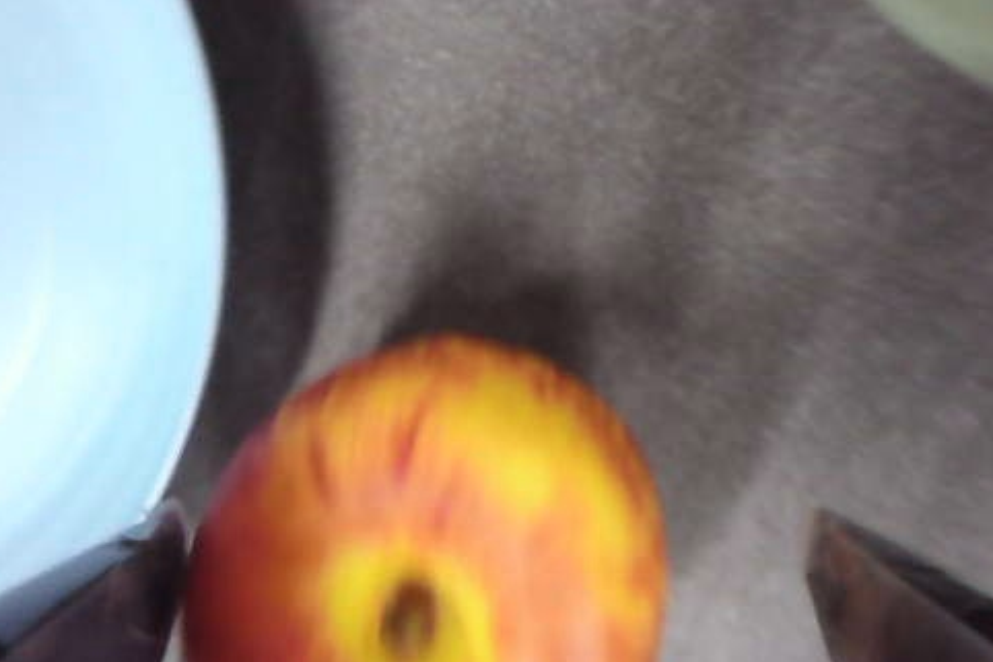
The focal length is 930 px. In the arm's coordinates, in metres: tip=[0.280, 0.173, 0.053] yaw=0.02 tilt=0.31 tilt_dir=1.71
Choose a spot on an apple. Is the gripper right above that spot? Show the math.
Apple: pixel (423, 586)
Going straight down, the gripper lands at: (499, 535)
Gap right in the image ~ -0.009 m
Gap up in the image ~ -0.002 m
Image right, in the arm's axes = (cos(yaw), sin(yaw)) = (cos(0.02), sin(0.02)) = (1.000, 0.020)
Image up, in the arm's axes = (-sin(yaw), cos(yaw)) = (-0.020, 1.000)
Move = gap right * image right + gap up * image up = -0.009 * (1.000, 0.020) + (-0.002) * (-0.020, 1.000) = (-0.009, -0.002) m
Goal = tip + move = (0.280, 0.173) + (-0.009, -0.002) = (0.271, 0.171) m
Length of the move = sqrt((-0.009)**2 + (-0.002)**2) = 0.009 m
Lined up (within 0.02 m)? 0.009 < 0.02, so yes
